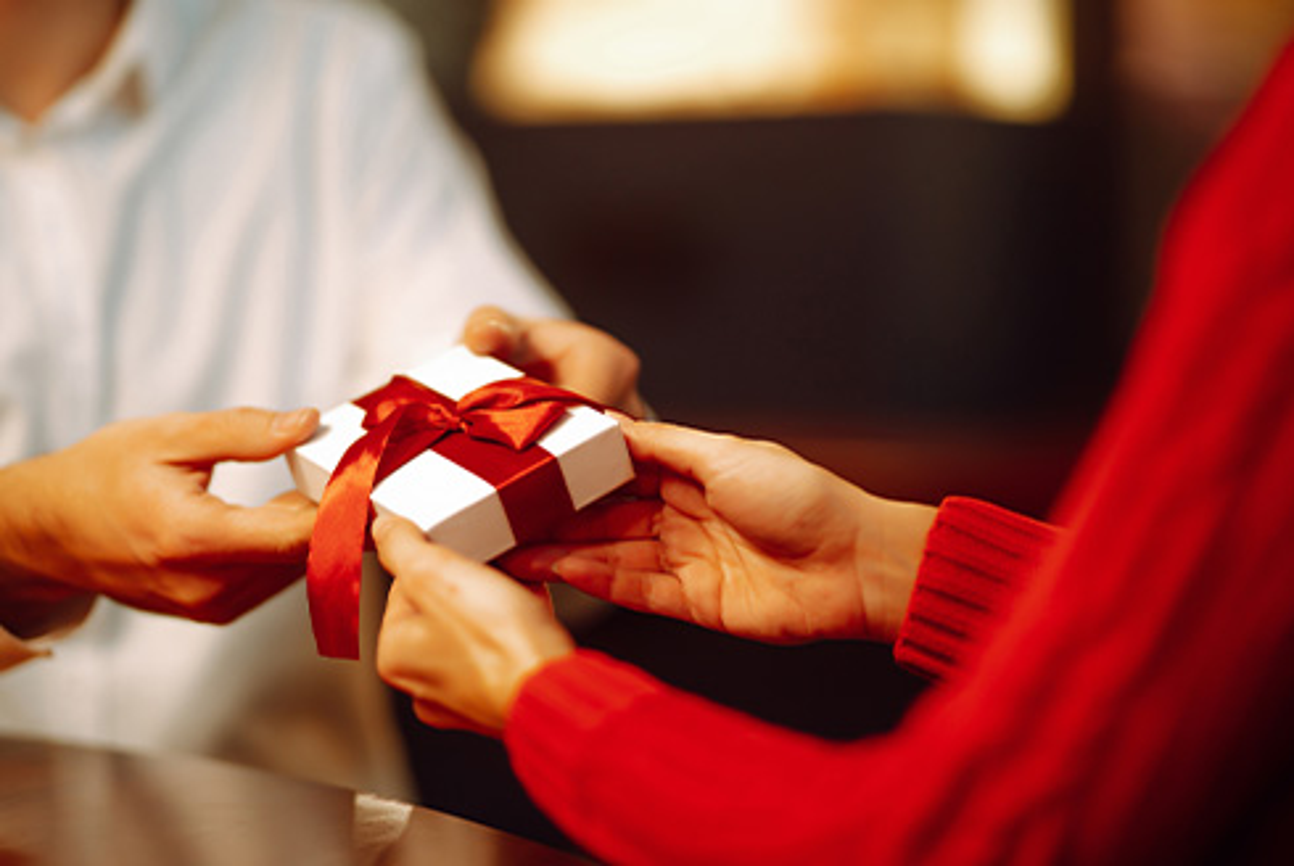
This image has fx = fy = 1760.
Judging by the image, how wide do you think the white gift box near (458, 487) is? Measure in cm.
around 9.0 cm
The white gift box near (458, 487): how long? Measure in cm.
around 14.5 cm
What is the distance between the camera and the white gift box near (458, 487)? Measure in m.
around 0.740 m
